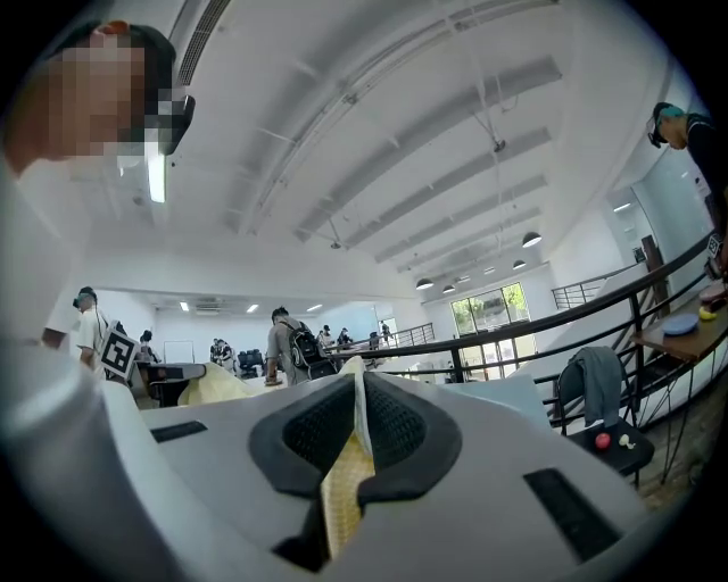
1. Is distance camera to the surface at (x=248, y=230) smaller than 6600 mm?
Yes
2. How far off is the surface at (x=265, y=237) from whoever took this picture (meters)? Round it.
3.37 m
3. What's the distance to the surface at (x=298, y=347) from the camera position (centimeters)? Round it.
148 cm
